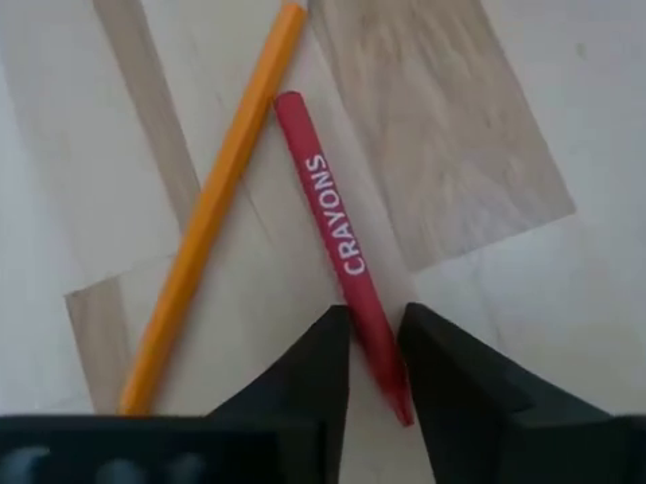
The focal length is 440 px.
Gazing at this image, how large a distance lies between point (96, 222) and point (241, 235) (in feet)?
0.098

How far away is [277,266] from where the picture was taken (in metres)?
0.092

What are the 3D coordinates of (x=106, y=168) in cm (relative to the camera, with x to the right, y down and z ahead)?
(-4.5, -1.5, 9.2)

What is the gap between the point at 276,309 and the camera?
9.0 centimetres

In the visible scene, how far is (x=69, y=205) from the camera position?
0.307ft

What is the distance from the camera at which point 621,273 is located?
0.304ft

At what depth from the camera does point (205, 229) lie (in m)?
0.091

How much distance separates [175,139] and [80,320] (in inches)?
1.65

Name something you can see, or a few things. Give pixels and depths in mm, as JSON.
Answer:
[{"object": "long orange pencil", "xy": [211, 213], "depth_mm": 91}, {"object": "short red crayon", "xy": [339, 241], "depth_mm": 88}]

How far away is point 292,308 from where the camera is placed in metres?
0.090

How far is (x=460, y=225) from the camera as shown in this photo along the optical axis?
0.091 metres

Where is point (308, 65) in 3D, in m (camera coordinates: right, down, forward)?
(-0.003, -0.037, 0.093)

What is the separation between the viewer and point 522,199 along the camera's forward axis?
0.092 m

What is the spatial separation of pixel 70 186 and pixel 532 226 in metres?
0.098
